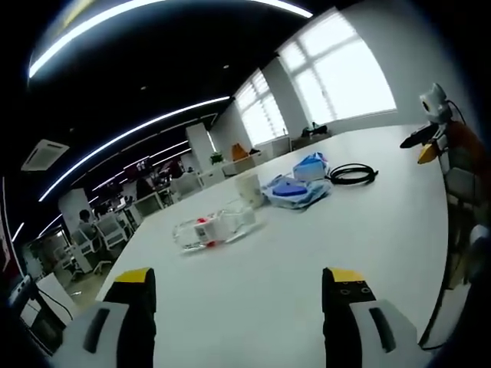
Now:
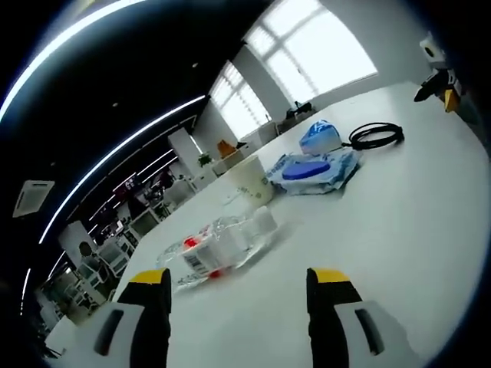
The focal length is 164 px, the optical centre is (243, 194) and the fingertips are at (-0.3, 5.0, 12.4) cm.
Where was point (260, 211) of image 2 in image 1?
[247, 210]
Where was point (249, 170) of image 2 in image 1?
[247, 183]
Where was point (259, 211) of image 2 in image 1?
[246, 209]
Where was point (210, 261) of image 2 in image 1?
[211, 234]
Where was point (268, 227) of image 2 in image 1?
[250, 221]
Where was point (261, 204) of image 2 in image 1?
[252, 207]
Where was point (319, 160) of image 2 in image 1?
[303, 185]
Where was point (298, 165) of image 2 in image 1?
[286, 186]
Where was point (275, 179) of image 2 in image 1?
[266, 193]
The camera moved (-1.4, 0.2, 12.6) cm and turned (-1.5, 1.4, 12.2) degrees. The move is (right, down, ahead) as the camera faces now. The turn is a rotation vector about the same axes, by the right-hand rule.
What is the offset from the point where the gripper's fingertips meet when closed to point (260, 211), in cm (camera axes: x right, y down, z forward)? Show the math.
In image 1: (247, 210)
Lens distortion: small
With the camera's turn undone = (247, 210) rotated by (1.5, -1.4, -12.2) degrees = (246, 205)
Shift in x = 246 − 260 = -14 px
Pixels from centre = 246 − 243 = 3 px
Depth = (focal length × move right − pixels from centre × move ahead) / shift = (164 × (-1.4) − 3 × 12.6) / (-14) = (-229.6 − 37.8) / (-14) = -267.4 / (-14) = 19.1 cm
Right of the camera = (x − centre x) × depth / focal length = (260 − 243) × 19.1 / 164 = 2.0 cm
Down from the camera = (y − centre y) × depth / focal length = (211 − 194) × 19.1 / 164 = 2.0 cm
From the fingertips = (right, down, depth) − fingertips = (2.0, 2.0, 19.1) − (-0.3, 5.0, 12.4) = (2.3, -3.0, 6.7) cm
If I closed now, would that point be between the fingertips? no
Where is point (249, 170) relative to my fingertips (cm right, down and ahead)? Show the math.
In image 1: (247, 183)
Lens distortion: small
With the camera's turn undone = (247, 183) rotated by (1.5, -1.4, -12.2) degrees = (240, 179)
Shift in x = 240 − 249 = -9 px, too small to triangulate
Depth ≈ 27.7 cm
Right of the camera = (x − centre x) × depth / focal length = (249 − 243) × 27.7 / 164 = 1.0 cm
Down from the camera = (y − centre y) × depth / focal length = (170 − 194) × 27.7 / 164 = -4.1 cm
From the fingertips = (right, down, depth) − fingertips = (1.0, -4.1, 27.7) − (-0.3, 5.0, 12.4) = (1.3, -9.1, 15.3) cm
If I closed now, would that point be between the fingertips? no
